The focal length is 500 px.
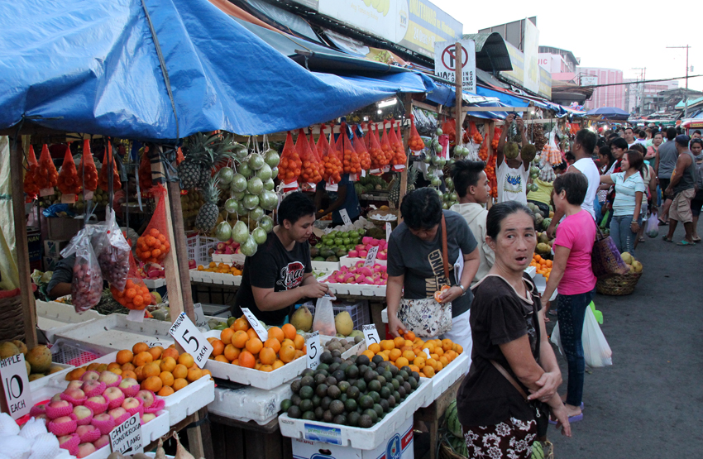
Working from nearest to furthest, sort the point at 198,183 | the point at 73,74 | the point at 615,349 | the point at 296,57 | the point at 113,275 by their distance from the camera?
the point at 73,74 < the point at 113,275 < the point at 198,183 < the point at 296,57 < the point at 615,349

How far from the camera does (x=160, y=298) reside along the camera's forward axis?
462 centimetres

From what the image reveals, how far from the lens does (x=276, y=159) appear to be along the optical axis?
3.58m

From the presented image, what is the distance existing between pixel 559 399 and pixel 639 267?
6.38 m

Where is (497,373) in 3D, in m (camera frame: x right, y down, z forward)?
(0.65, 0.64, 2.22)

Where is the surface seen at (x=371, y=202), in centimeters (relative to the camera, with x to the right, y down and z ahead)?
(36, -48, 876)

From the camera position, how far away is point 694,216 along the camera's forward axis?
10.9 meters

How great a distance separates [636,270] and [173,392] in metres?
7.25

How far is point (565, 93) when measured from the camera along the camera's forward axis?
29.7m

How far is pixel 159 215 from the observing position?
2.65 meters

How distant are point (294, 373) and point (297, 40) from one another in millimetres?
2820

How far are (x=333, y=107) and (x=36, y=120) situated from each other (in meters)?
1.95

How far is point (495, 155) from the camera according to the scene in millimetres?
8891

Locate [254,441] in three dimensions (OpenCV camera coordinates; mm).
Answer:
(-561, 1222, 2877)

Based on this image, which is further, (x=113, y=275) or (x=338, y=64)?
(x=338, y=64)

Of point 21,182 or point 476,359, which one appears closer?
point 476,359

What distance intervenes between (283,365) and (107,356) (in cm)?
102

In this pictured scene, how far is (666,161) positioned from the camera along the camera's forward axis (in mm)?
11570

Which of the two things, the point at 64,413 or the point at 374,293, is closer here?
the point at 64,413

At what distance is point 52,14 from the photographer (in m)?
2.36

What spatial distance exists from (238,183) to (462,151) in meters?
4.32

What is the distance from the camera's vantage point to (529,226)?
7.26 ft

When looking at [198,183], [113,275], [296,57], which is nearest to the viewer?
[113,275]
